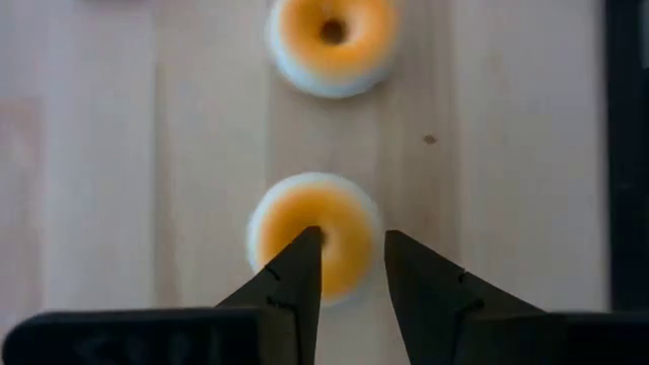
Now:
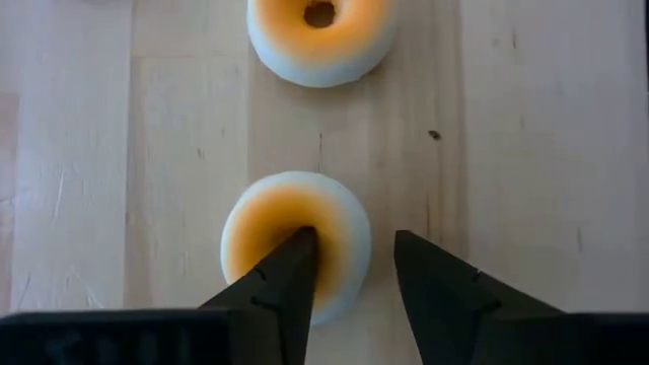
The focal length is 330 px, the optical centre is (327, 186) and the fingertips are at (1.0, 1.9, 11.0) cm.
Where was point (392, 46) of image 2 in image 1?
[396, 60]
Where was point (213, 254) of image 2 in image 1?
[238, 251]
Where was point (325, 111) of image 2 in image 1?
[336, 117]
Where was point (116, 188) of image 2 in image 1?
[142, 188]
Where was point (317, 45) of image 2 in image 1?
[332, 60]
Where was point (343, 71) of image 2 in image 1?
[354, 85]
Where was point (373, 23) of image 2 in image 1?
[382, 45]
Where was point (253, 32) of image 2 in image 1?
[275, 48]
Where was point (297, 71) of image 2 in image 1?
[314, 84]
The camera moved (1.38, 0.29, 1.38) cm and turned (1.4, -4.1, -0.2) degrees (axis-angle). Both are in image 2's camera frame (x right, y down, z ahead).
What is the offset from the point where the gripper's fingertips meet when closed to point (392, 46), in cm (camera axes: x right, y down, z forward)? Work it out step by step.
Same point in image 1: (396, 60)
Lens distortion: small
Without the rotation = (396, 60) rotated by (-1.4, 4.1, 0.2) degrees = (421, 67)
Disparity in x = 421 - 392 = 29 px
Pixels from centre = 421 - 327 = 94 px
Depth = (focal length × move right - pixels from centre × move ahead) / disparity = (330 × 1.38 - 94 × 1.38) / 29 = (455.4 - 129.72) / 29 = 325.68 / 29 = 11.2 cm
Right of the camera = (x - centre x) × depth / focal length = (392 - 327) × 11.2 / 330 = 2.2 cm
Down from the camera = (y - centre y) × depth / focal length = (46 - 186) × 11.2 / 330 = -4.8 cm
Offset = (right, down, depth) - fingertips = (2.2, -4.8, 11.2) - (1.0, 1.9, 11.0) = (1.2, -6.7, 0.2) cm
Between the fingers? no
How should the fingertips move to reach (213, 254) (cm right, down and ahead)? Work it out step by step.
Same point in image 1: (238, 251)
Lens distortion: small
Without the rotation = (238, 251) rotated by (-1.4, 4.1, 0.2) degrees = (262, 258)
Disparity in x = 262 - 213 = 49 px
Pixels from centre = 262 - 327 = -65 px
Depth = (focal length × move right - pixels from centre × move ahead) / disparity = (330 × 1.38 - (-65) × 1.38) / 49 = (455.4 - (-89.7)) / 49 = 545.1 / 49 = 11.1 cm
Right of the camera = (x - centre x) × depth / focal length = (213 - 327) × 11.1 / 330 = -3.8 cm
Down from the camera = (y - centre y) × depth / focal length = (254 - 186) × 11.1 / 330 = 2.3 cm
Offset = (right, down, depth) - fingertips = (-3.8, 2.3, 11.1) - (1.0, 1.9, 11.0) = (-4.8, 0.4, 0.1) cm
Between the fingers? maybe
